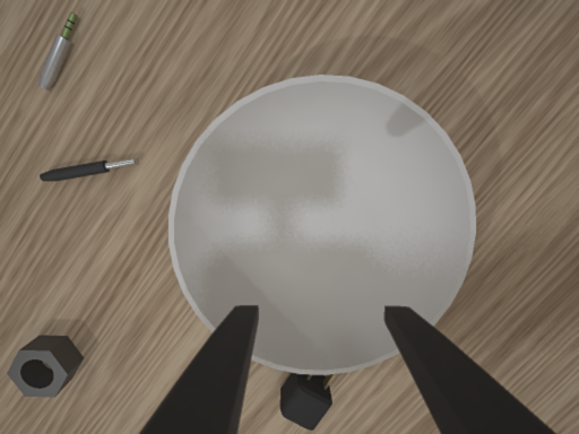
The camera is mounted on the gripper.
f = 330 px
Give me the depth of the charger at (x=305, y=398).
19.5 cm or so.

How far does the camera sit from the bowl at (x=322, y=220)?
It's about 19.8 cm away.

What distance separates the plug at (x=85, y=170) from the camera?
18.7 cm, roughly.

Please identify which of the surface at (x=202, y=52) and the surface at (x=497, y=294) is nearest the camera.
That's the surface at (x=202, y=52).

